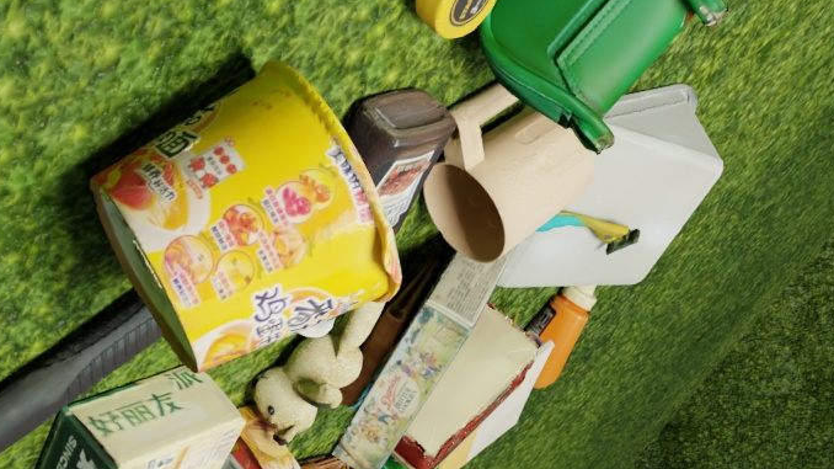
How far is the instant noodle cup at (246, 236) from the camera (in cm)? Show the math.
Endpoints: (188, 117), (307, 329)
Actual span ≈ 12.2 cm
Span in the image = sqrt((307 - 188)^2 + (329 - 117)^2) = 243 px
Focal length ≈ 1130 px
Depth = focal length * actual span / span in the image = 1130 * 12.2 / 243 = 56.7 cm
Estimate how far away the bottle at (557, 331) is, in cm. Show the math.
Endpoints: (587, 286), (535, 388)
Actual span ≈ 13.5 cm
Span in the image = sqrt((587 - 535)^2 + (388 - 286)^2) = 114 px
Depth = focal length * actual span / span in the image = 1130 * 13.5 / 114 = 133.8 cm
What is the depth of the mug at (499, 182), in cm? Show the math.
Endpoints: (568, 127), (450, 245)
Actual span ≈ 12.3 cm
Span in the image = sqrt((568 - 450)^2 + (245 - 127)^2) = 167 px
Depth = focal length * actual span / span in the image = 1130 * 12.3 / 167 = 83.2 cm
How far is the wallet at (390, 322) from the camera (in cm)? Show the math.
Endpoints: (434, 256), (341, 404)
Actual span ≈ 14.5 cm
Span in the image = sqrt((434 - 341)^2 + (404 - 256)^2) = 175 px
Depth = focal length * actual span / span in the image = 1130 * 14.5 / 175 = 93.6 cm
